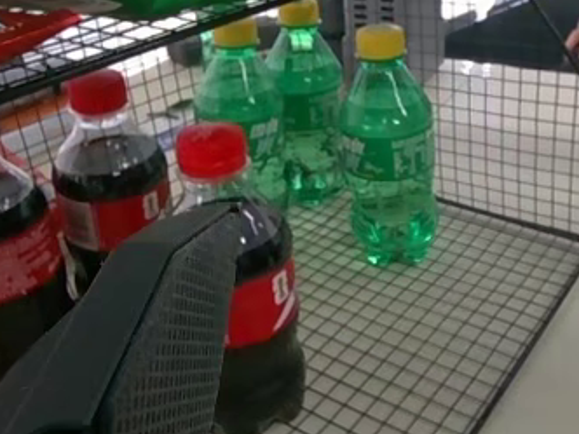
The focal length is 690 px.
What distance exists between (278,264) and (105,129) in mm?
130

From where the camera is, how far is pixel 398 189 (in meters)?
0.426

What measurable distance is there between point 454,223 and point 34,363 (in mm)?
451

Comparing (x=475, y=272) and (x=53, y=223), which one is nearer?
(x=53, y=223)

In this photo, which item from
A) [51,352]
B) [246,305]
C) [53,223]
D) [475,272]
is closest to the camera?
[51,352]

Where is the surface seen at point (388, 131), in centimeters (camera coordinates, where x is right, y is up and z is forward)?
(6.0, 5.2, 40.9)

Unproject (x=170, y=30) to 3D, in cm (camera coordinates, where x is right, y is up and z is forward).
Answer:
(-4.2, 6.7, 25.0)

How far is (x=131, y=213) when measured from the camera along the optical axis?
38.0 centimetres

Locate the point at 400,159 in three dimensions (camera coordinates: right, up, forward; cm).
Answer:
(6.8, 3.5, 41.6)

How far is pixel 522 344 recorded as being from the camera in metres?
0.380

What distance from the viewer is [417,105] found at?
0.411 meters

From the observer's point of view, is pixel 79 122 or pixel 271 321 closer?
pixel 271 321

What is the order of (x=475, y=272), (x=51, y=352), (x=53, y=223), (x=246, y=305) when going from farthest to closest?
(x=475, y=272), (x=53, y=223), (x=246, y=305), (x=51, y=352)

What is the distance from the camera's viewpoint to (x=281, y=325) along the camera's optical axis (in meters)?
0.319

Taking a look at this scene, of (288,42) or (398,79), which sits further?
(288,42)

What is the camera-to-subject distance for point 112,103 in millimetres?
365

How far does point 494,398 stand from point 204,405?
29.2 centimetres

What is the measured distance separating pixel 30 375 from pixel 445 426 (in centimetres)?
30.2

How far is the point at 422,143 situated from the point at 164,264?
35.4cm

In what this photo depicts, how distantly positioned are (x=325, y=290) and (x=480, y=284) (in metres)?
0.099

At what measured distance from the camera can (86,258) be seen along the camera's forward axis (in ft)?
1.285

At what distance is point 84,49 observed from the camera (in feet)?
0.796

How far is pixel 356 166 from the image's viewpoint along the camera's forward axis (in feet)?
1.403
